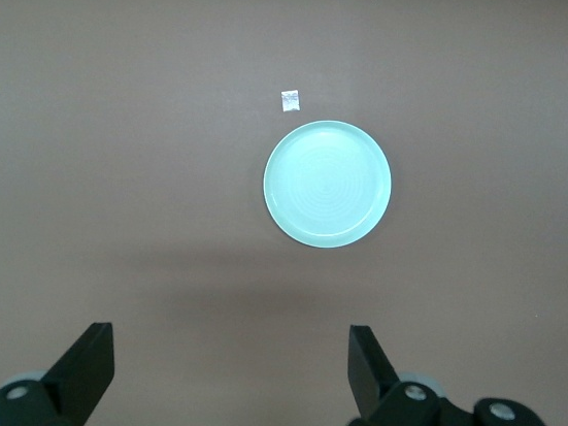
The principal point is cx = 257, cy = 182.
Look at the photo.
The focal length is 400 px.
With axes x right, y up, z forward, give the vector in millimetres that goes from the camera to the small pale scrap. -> (47, 126, 584)
